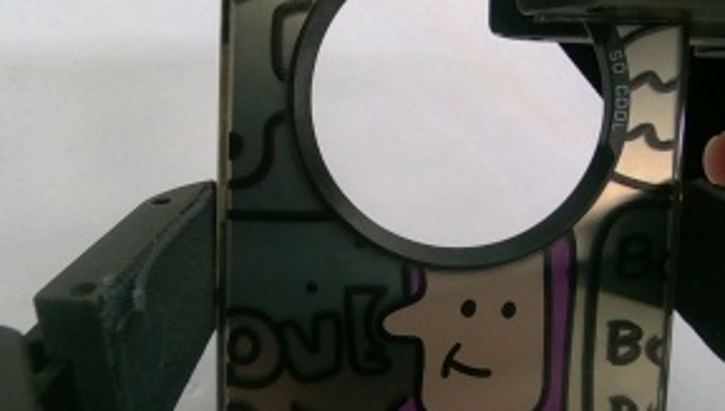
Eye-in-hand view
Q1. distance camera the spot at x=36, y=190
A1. 16.5 centimetres

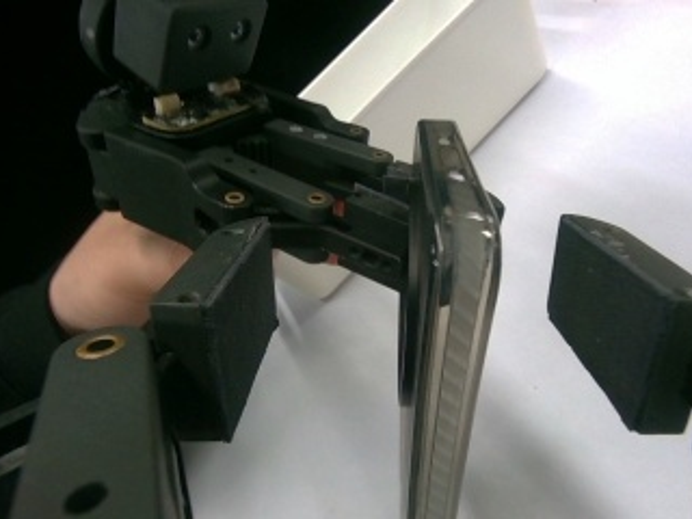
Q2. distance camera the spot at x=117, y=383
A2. 6.7 centimetres

